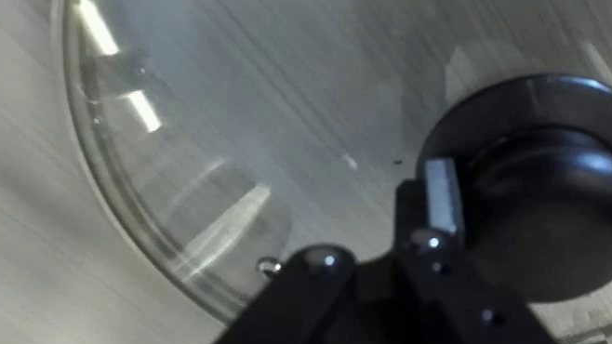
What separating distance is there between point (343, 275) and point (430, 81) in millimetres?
92

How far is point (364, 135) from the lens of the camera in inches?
8.14

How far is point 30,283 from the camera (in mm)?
260

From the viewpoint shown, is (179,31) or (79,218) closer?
(179,31)

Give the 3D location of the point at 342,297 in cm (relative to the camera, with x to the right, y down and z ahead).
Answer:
(0.6, 2.0, 11.2)

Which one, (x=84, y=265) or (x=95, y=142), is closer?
(x=95, y=142)

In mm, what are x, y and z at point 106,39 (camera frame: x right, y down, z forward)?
(-53, -36, 194)

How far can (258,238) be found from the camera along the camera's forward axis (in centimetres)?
23.8

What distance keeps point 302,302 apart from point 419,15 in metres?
0.10

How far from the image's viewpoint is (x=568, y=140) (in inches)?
5.83

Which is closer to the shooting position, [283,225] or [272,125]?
[272,125]

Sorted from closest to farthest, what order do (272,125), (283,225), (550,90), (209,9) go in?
(550,90), (209,9), (272,125), (283,225)

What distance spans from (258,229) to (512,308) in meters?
0.15

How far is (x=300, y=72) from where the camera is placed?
0.637 feet

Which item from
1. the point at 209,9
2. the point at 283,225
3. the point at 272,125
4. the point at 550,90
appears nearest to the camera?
the point at 550,90

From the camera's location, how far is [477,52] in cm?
18.4

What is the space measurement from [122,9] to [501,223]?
0.370ft

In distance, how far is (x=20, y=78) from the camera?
0.671 feet

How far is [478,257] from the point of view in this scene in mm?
155

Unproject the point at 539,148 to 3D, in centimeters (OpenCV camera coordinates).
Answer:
(5.2, -0.5, 14.7)

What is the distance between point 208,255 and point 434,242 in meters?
0.14

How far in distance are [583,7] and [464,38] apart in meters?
0.03

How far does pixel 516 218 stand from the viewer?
0.15 m
